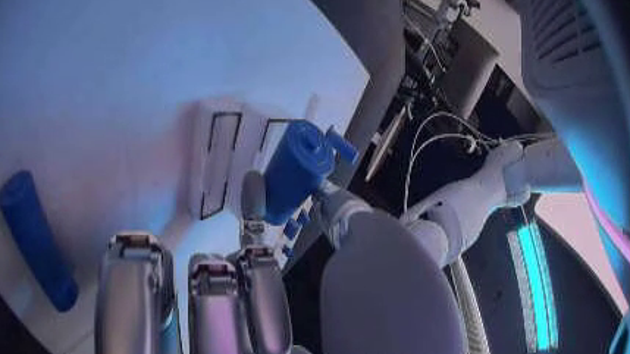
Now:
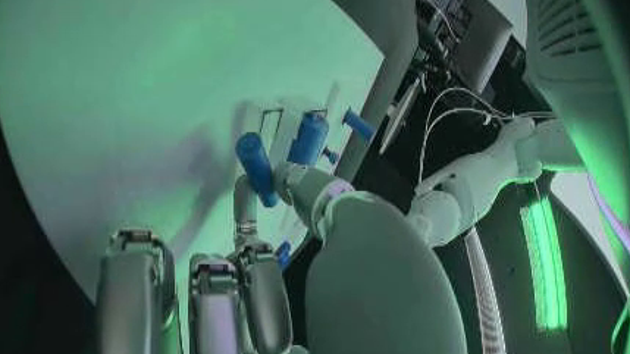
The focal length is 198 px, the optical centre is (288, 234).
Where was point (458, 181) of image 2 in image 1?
[445, 209]
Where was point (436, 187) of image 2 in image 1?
[422, 215]
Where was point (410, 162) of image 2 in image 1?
[396, 189]
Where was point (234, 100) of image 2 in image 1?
[186, 101]
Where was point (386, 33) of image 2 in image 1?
[373, 51]
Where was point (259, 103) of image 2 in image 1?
[219, 108]
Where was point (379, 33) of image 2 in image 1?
[366, 49]
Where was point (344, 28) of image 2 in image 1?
[325, 35]
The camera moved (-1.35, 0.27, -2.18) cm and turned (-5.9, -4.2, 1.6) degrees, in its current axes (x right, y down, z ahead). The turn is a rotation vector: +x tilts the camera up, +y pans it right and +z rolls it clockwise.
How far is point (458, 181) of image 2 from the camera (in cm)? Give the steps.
In image 1: (445, 209)
Lens distortion: too large to triangulate
Depth by eye ≈ 29.6 cm
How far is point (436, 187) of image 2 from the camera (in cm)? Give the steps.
In image 1: (422, 215)
Lens distortion: too large to triangulate
Depth by eye ≈ 33.2 cm
